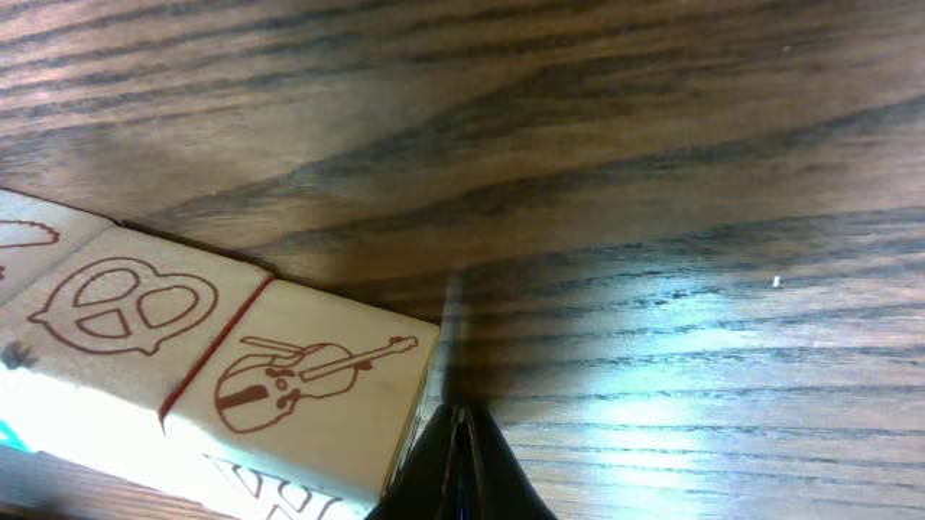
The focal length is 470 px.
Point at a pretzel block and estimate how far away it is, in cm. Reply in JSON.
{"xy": [110, 327], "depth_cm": 6.8}
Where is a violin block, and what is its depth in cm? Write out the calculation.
Pixel: (297, 405)
Edge pixels: (215, 351), (411, 425)
Size in pixels = √((411 − 215)² + (425 − 351)²) = 210 px
Real size ≈ 3.1 cm
Distance from the camera = focal length × real size ÷ size in pixels = 470 × 3.1 ÷ 210 = 6.9 cm
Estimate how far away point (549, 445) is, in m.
0.10
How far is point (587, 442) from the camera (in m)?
0.09
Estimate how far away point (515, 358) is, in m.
0.08
